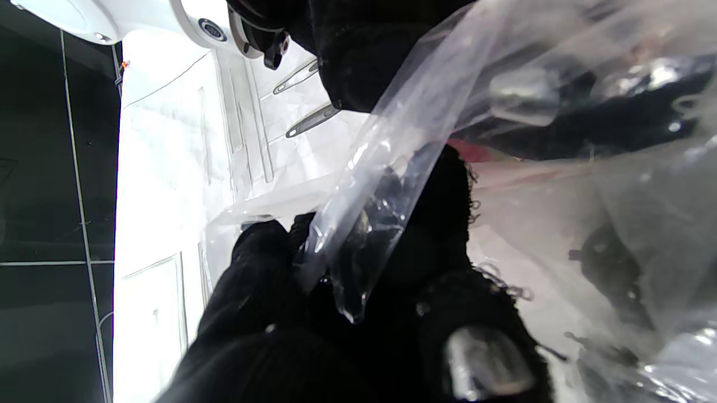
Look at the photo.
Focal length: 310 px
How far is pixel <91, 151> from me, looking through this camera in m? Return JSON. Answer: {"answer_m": 1.97}
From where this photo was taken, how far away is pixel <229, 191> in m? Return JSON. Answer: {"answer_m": 0.64}
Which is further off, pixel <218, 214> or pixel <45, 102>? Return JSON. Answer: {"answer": "pixel <45, 102>"}
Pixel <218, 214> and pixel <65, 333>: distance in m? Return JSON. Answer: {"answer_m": 1.89}
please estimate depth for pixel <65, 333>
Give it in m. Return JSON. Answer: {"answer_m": 1.72}
